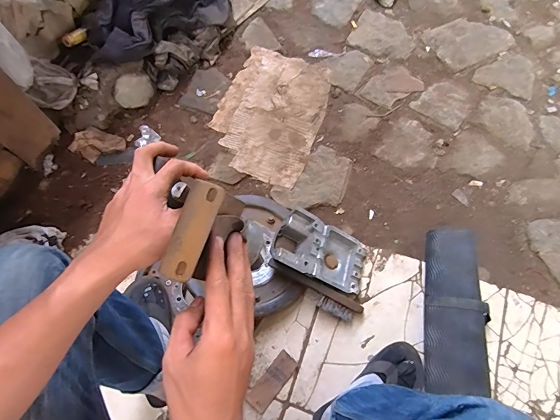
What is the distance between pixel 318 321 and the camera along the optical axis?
2.697 ft

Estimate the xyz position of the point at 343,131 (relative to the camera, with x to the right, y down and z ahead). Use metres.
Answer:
(0.181, -0.223, 1.017)

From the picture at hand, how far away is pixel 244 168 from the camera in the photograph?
96.3cm

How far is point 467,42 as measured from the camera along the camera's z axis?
3.658ft

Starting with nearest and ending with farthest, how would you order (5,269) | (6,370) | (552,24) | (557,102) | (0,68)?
(6,370)
(5,269)
(0,68)
(557,102)
(552,24)

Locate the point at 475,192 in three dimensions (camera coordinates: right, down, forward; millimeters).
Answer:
(511, -46, 932)

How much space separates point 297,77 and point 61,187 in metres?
0.734

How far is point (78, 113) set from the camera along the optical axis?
3.151ft

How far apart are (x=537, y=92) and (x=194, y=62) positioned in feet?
3.394

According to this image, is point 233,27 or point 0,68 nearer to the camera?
point 0,68

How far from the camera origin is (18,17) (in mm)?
744

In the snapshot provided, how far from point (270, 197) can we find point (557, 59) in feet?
3.291

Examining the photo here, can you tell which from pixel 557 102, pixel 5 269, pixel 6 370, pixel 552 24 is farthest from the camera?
pixel 552 24

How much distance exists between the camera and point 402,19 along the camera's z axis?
3.936 feet

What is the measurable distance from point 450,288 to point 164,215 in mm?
673

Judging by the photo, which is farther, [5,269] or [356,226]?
[356,226]

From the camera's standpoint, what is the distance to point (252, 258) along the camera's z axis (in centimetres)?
38.7

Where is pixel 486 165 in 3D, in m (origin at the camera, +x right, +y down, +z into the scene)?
(0.555, -0.121, 0.958)

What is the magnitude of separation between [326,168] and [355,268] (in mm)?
281

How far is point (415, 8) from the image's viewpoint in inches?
47.41

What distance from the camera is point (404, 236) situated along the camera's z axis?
35.56 inches

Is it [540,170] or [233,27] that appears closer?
[540,170]

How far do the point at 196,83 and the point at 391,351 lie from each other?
90.5cm
